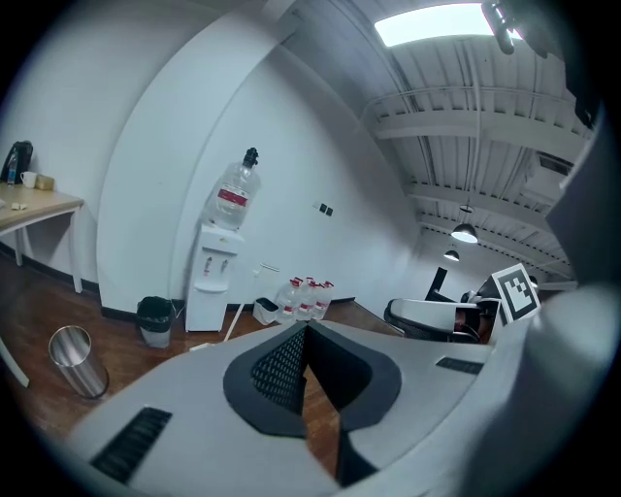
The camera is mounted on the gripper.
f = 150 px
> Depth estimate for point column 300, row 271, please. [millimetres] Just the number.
1782
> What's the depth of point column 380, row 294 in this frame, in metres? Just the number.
4.149
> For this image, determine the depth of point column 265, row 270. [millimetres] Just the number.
1484
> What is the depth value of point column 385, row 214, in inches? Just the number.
107.4
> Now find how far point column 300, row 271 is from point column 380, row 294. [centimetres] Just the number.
356.8
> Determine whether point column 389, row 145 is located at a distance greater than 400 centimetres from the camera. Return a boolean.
False
